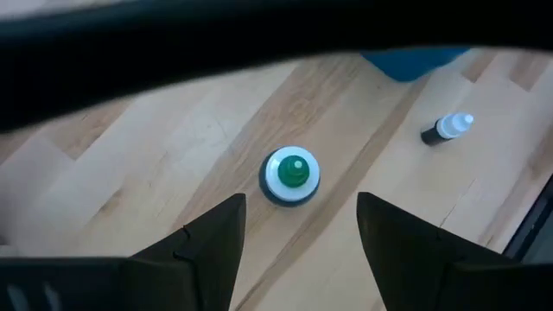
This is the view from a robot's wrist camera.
(1) If the centre marker had to be moved to sit on the small dark bottle seen at (x=447, y=129), should the marker go right or left?
A: right B: left
Solution: A
(2) If the photo were rotated 180 degrees, which side of the green bottle seen at (x=291, y=175) would the small dark bottle seen at (x=447, y=129) be on, left or right?
A: left B: right
Solution: A
